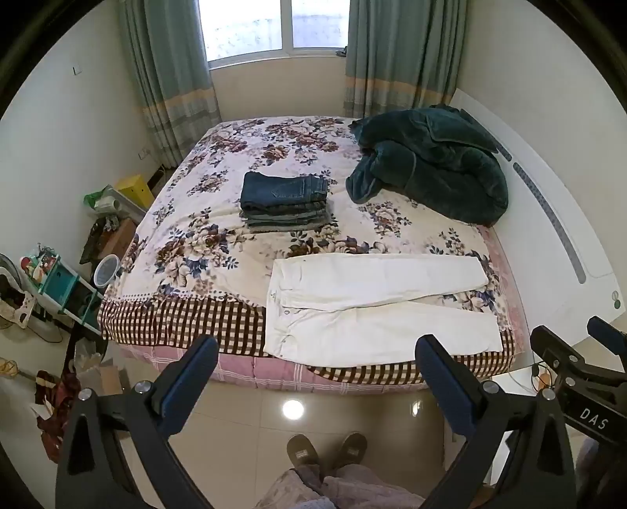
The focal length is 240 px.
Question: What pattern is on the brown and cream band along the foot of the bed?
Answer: A checked pattern.

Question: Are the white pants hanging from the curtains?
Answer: No, they're on the bed.

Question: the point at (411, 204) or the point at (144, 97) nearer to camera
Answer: The point at (411, 204).

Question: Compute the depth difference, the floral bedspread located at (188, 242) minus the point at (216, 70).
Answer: -47 cm.

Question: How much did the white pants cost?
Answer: Can't tell from the photo.

